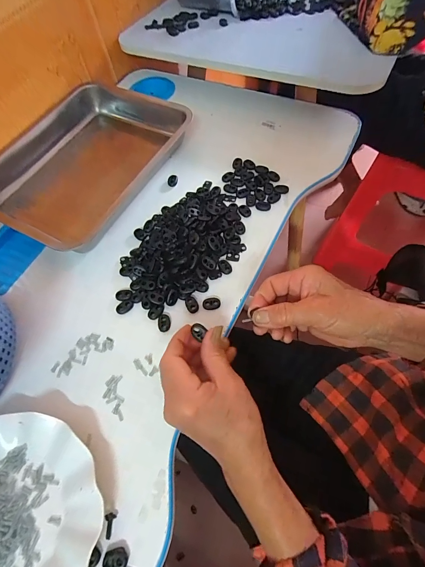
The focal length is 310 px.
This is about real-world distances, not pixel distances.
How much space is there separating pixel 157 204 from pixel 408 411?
430mm

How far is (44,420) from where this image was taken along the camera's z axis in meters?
0.315

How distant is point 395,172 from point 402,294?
11.80 inches

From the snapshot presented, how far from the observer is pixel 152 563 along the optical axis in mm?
268

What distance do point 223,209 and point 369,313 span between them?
0.790 feet

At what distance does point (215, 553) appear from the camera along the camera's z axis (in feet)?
2.584

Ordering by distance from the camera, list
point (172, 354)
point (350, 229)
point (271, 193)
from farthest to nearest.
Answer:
point (350, 229) → point (271, 193) → point (172, 354)

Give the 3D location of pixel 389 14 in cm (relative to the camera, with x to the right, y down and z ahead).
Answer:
(26.0, -39.3, 44.9)

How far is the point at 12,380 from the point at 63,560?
187 millimetres

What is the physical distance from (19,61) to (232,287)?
0.565 metres

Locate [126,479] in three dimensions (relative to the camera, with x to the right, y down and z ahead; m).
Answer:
(-0.085, 0.193, 0.301)

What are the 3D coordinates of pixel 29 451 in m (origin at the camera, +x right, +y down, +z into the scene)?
(-0.187, 0.171, 0.313)

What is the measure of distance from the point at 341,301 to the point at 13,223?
1.367 feet

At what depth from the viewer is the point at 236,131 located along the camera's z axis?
546 millimetres

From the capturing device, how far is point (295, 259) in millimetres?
858

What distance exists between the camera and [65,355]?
0.365 metres

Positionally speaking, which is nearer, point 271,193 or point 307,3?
point 271,193

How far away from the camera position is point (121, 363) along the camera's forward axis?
354 mm

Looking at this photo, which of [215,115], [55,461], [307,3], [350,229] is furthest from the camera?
[350,229]

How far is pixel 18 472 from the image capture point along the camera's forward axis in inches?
12.08

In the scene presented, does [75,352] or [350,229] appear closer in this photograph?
[75,352]

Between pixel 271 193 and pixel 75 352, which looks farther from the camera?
pixel 271 193

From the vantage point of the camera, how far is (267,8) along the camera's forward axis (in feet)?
1.913
